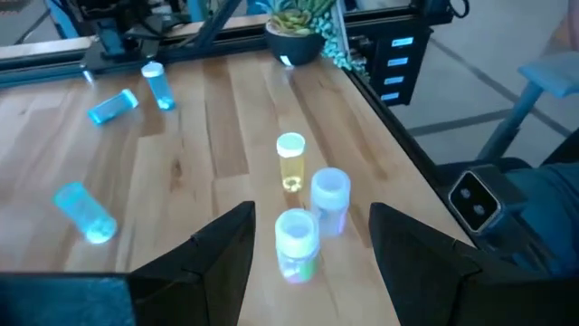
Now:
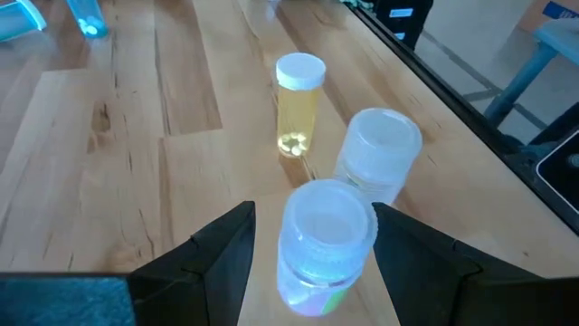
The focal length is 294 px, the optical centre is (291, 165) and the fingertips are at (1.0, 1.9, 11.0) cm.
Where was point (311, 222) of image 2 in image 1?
[287, 230]
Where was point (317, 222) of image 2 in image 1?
[289, 230]
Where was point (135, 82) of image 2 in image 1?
[194, 143]
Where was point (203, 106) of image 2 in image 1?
[237, 158]
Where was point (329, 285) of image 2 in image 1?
[300, 260]
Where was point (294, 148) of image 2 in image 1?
[293, 186]
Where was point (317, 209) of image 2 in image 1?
[289, 224]
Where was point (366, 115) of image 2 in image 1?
[321, 173]
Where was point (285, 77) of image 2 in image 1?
[282, 149]
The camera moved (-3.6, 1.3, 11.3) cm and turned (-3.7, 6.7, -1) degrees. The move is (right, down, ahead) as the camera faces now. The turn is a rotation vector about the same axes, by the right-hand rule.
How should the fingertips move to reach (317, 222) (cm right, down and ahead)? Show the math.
In image 1: (289, 230)
Lens distortion: small
Without the rotation = (289, 230) rotated by (3.7, -6.7, 1) degrees = (254, 210)
Shift in x = 254 − 317 = -63 px
Pixels from centre = 254 − 291 = -37 px
Depth = (focal length × move right − pixels from centre × move ahead) / shift = (294 × (-3.6) − (-37) × 11.3) / (-63) = (-1058.4 − (-418.1)) / (-63) = -640.3 / (-63) = 10.2 cm
Right of the camera = (x − centre x) × depth / focal length = (317 − 291) × 10.2 / 294 = 0.9 cm
Down from the camera = (y − centre y) × depth / focal length = (222 − 165) × 10.2 / 294 = 2.0 cm
From the fingertips = (right, down, depth) − fingertips = (0.9, 2.0, 10.2) − (1.0, 1.9, 11.0) = (-0.1, 0.1, -0.8) cm
Between the fingers? yes
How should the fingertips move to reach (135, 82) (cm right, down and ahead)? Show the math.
In image 1: (194, 143)
Lens distortion: small
Without the rotation = (194, 143) rotated by (3.7, -6.7, 1) degrees = (154, 120)
Shift in y = 120 − 82 = 38 px
Pixels from centre = 120 − 165 = -45 px
Depth = (focal length × move down − pixels from centre × move ahead) / shift = (294 × 1.3 − (-45) × 11.3) / 38 = (382.2 − (-508.5)) / 38 = 890.7 / 38 = 23.4 cm
Right of the camera ≈ -12.6 cm
Down from the camera ≈ -6.6 cm
From the fingertips = (right, down, depth) − fingertips = (-12.6, -6.6, 23.4) − (1.0, 1.9, 11.0) = (-13.6, -8.5, 12.4) cm
Between the fingers? no
